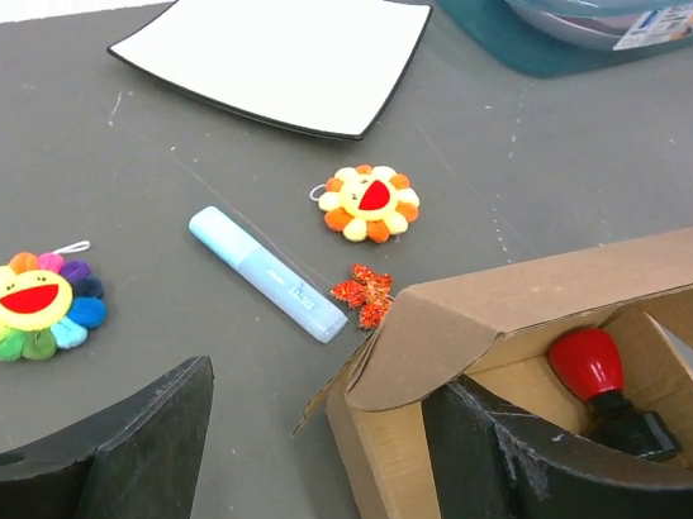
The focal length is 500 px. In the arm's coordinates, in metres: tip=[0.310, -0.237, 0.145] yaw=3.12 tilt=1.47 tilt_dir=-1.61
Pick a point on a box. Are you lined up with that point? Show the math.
Box: at (502, 332)
Spot straight below the gripper: (284, 481)
Error right in the picture: about 0.039 m
Error up in the picture: about -0.009 m (as if seen from straight overhead; perspective puts the point's pixel above the landing spot)
Picture right, in the arm's axes = (cos(yaw), sin(yaw)) = (cos(3.12), sin(3.12)) = (-1.000, 0.022)
Picture up, in the arm's axes = (-sin(yaw), cos(yaw)) = (-0.022, -1.000)
Move = error right * picture right + error up * picture up = 0.039 * (-1.000, 0.022) + (-0.009) * (-0.022, -1.000) = (-0.039, 0.010) m
New position = tip + move = (0.310, -0.237) + (-0.039, 0.010) = (0.271, -0.227) m
Length of the move = sqrt((-0.039)^2 + 0.010^2) = 0.040 m
Lined up (within 0.02 m)? 0.040 >= 0.02, so no
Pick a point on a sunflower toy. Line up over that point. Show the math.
Sunflower toy: at (38, 304)
Spot straight below the gripper: (284, 481)
Error right in the picture: about -0.139 m
Error up in the picture: about 0.082 m
Picture right, in the arm's axes = (cos(yaw), sin(yaw)) = (cos(3.12), sin(3.12)) = (-1.000, 0.022)
Picture up, in the arm's axes = (-sin(yaw), cos(yaw)) = (-0.022, -1.000)
Move = error right * picture right + error up * picture up = -0.139 * (-1.000, 0.022) + 0.082 * (-0.022, -1.000) = (0.137, -0.085) m
New position = tip + move = (0.310, -0.237) + (0.137, -0.085) = (0.447, -0.322) m
Length of the move = sqrt(0.137^2 + (-0.085)^2) = 0.161 m
Lined up already (within 0.02 m)? 0.161 >= 0.02, so no
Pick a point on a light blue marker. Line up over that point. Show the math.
Light blue marker: at (212, 227)
Spot straight below the gripper: (284, 481)
Error right in the picture: about -0.052 m
Error up in the picture: about 0.148 m
Picture right, in the arm's axes = (cos(yaw), sin(yaw)) = (cos(3.12), sin(3.12)) = (-1.000, 0.022)
Picture up, in the arm's axes = (-sin(yaw), cos(yaw)) = (-0.022, -1.000)
Move = error right * picture right + error up * picture up = -0.052 * (-1.000, 0.022) + 0.148 * (-0.022, -1.000) = (0.049, -0.149) m
New position = tip + move = (0.310, -0.237) + (0.049, -0.149) = (0.359, -0.386) m
Length of the move = sqrt(0.049^2 + (-0.149)^2) = 0.157 m
Lined up already (within 0.02 m)? 0.157 >= 0.02, so no
